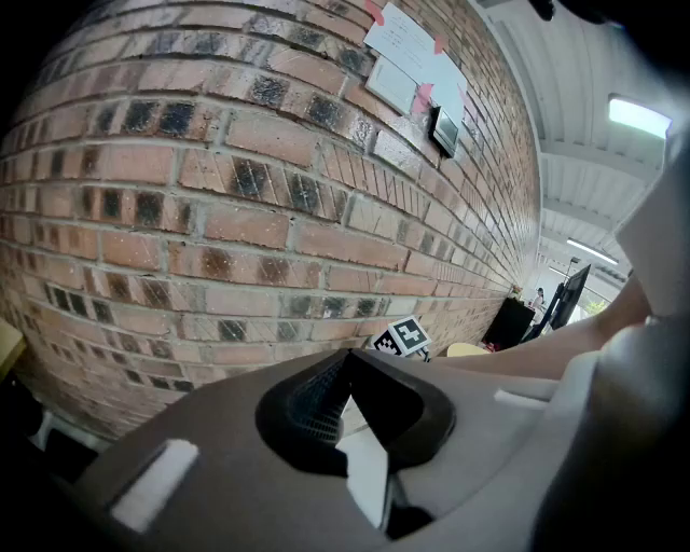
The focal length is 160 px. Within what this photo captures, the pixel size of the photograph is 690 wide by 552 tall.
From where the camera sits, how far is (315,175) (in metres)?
0.20

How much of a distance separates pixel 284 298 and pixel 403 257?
259 millimetres

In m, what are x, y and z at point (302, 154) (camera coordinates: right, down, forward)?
(-0.058, -0.160, 0.185)

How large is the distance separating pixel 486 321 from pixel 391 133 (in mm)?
1885

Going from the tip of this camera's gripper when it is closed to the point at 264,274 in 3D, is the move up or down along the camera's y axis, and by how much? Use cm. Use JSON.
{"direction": "up", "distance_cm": 5.3}

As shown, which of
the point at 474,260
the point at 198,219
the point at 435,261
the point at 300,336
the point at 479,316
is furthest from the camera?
the point at 479,316

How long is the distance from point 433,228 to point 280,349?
438 mm

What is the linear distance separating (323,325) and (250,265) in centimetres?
18.3

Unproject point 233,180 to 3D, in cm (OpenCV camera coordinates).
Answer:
(-14.0, -11.6, 16.2)

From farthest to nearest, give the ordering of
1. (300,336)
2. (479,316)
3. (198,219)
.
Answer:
(479,316) → (300,336) → (198,219)

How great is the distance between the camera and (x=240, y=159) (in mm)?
155

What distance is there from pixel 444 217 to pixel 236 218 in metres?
0.44

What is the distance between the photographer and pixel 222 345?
236 millimetres

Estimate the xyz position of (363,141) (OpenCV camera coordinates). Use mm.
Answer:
(27, -205, 210)

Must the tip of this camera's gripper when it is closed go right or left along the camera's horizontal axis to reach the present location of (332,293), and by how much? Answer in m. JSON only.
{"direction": "left", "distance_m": 0.033}

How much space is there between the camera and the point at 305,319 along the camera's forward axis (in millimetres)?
296

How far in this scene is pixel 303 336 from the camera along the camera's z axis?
31.0cm

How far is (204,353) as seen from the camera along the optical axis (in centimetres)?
22.3

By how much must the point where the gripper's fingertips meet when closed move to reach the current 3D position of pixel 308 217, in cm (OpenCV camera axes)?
(-6.2, -13.6, 11.6)

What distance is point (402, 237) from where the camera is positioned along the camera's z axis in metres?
0.32

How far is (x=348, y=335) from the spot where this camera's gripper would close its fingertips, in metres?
0.28

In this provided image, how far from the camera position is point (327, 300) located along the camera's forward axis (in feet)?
0.98

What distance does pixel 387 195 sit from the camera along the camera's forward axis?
10.53 inches

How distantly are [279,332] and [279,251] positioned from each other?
15.4 cm

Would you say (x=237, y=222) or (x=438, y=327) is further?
(x=438, y=327)

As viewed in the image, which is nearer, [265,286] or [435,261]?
[265,286]

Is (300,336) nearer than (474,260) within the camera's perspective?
Yes
